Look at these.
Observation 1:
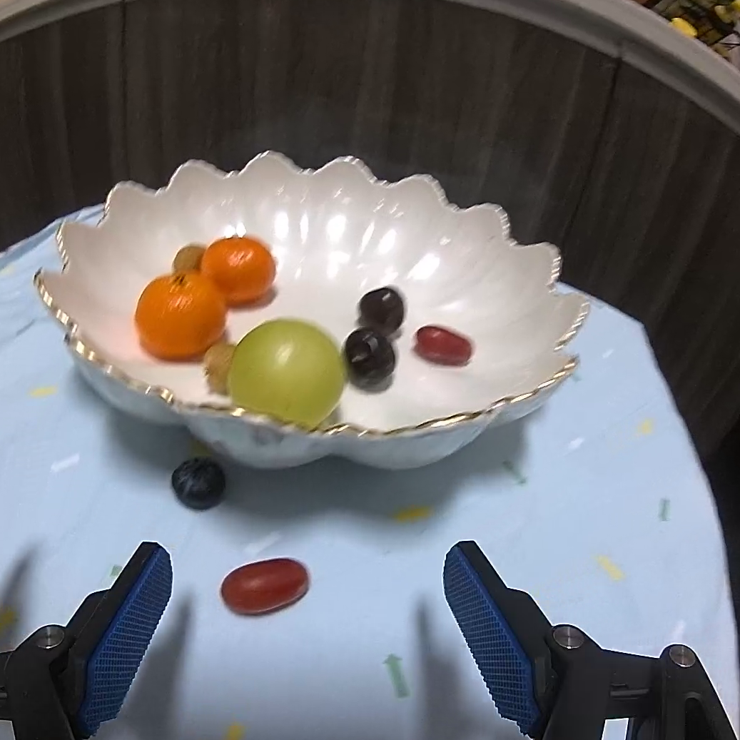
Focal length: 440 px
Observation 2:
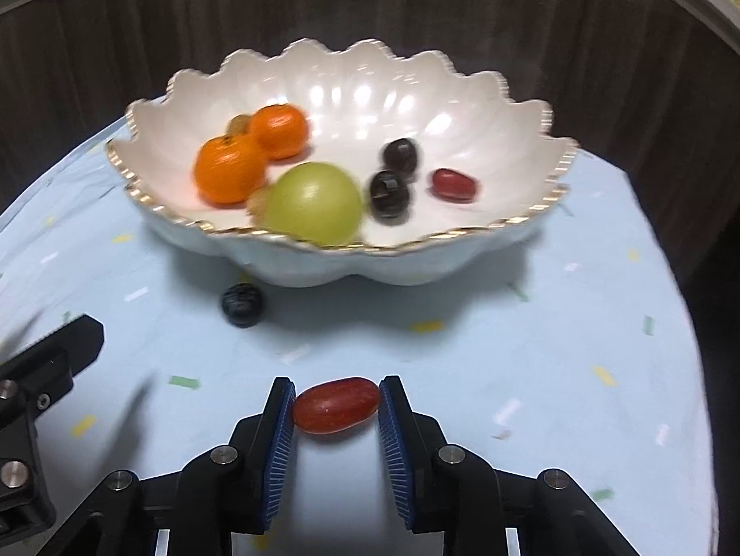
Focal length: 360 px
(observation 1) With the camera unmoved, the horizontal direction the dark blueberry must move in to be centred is right.
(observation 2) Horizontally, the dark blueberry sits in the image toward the left.
